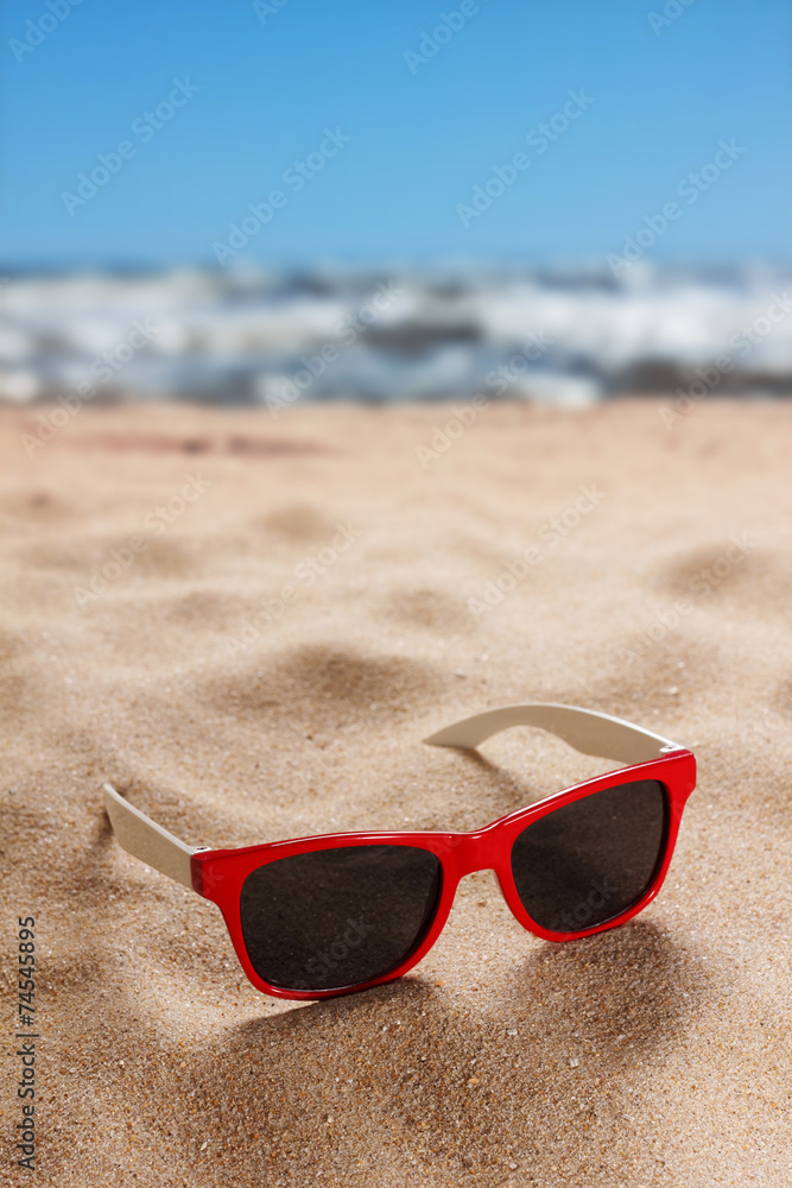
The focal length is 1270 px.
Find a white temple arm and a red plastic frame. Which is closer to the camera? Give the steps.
White temple arm: at (566, 728), depth ≈ 44.0 cm
Red plastic frame: at (455, 863), depth ≈ 35.1 cm
Depths: 35.1 < 44.0
Closer: red plastic frame
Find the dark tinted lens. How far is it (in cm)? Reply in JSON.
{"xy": [339, 915], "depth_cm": 35.3}
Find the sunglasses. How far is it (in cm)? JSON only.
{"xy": [418, 874], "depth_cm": 35.0}
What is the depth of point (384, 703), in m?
0.513
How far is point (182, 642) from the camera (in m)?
0.562
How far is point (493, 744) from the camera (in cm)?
47.7
